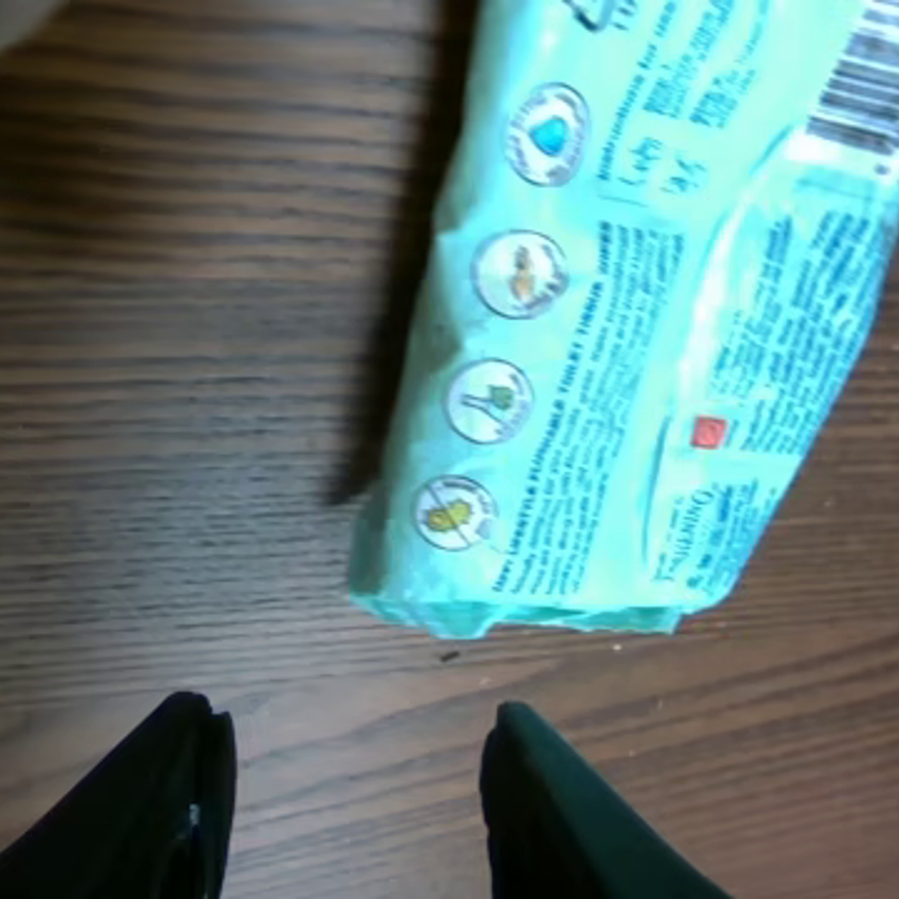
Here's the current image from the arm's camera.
> If this photo were mirrored left-to-right, would the mint-green foil packet at x=702, y=138 then appear to the right of the barcode?
a) no
b) yes
b)
> Horizontally speaking, is the mint-green foil packet at x=702, y=138 between the barcode and the right edge of the image?
a) yes
b) no
b)
